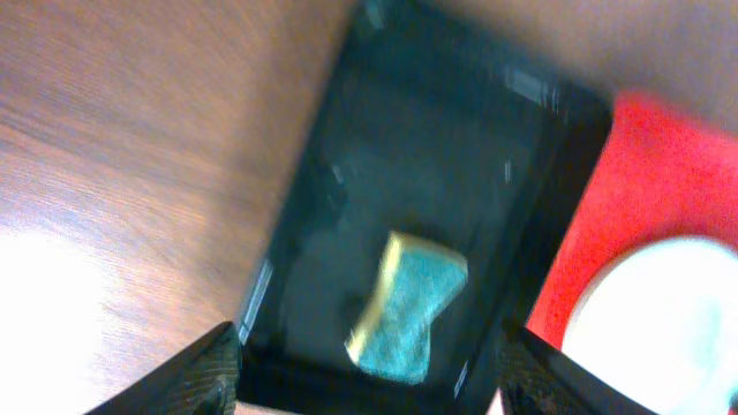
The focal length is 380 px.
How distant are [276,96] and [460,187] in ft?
0.47

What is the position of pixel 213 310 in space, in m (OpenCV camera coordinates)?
(-0.109, 0.071, 0.260)

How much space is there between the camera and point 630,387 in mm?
328

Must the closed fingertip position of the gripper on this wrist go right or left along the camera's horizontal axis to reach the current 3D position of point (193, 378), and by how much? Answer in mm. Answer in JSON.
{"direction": "left", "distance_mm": 33}

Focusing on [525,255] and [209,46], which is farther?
[525,255]

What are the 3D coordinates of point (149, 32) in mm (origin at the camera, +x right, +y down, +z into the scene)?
(-136, -108, 228)

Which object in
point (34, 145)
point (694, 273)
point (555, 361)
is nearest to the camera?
point (555, 361)

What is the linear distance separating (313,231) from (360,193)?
4.2cm

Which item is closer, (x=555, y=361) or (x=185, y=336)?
(x=555, y=361)

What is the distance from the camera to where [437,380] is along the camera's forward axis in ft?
0.97

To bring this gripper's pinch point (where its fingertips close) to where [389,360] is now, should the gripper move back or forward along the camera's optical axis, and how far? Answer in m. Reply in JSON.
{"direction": "forward", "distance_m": 0.160}

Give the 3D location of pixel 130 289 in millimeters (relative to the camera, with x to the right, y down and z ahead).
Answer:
(-160, 55, 248)

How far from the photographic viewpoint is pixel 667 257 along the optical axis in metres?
0.31

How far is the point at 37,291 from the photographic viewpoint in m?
0.24

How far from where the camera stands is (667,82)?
297 mm

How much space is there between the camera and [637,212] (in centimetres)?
30.7

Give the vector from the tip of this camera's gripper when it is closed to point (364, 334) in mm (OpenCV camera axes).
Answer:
(-2, 54, 164)

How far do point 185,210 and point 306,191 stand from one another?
0.264 ft

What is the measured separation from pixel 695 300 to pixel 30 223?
0.51 meters

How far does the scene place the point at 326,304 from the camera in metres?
0.27

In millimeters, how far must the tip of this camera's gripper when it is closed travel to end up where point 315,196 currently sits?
172

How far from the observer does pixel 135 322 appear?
252 mm

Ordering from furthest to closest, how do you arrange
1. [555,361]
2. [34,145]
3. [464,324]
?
[464,324] → [34,145] → [555,361]

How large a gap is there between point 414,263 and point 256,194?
0.12 metres

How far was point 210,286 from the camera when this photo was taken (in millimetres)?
257

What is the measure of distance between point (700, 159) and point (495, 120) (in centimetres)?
19.0

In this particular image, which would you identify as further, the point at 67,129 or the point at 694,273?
the point at 694,273
